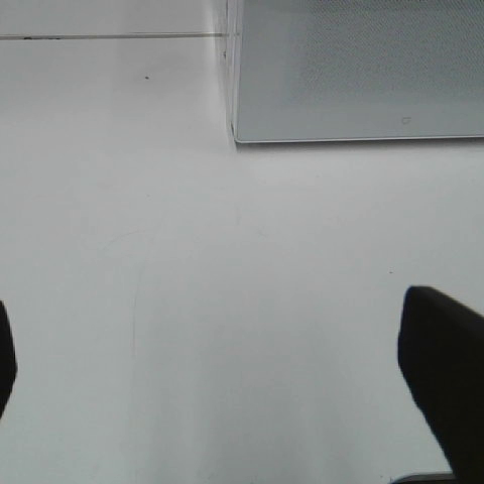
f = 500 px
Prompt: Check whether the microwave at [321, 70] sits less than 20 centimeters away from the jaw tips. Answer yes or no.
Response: No.

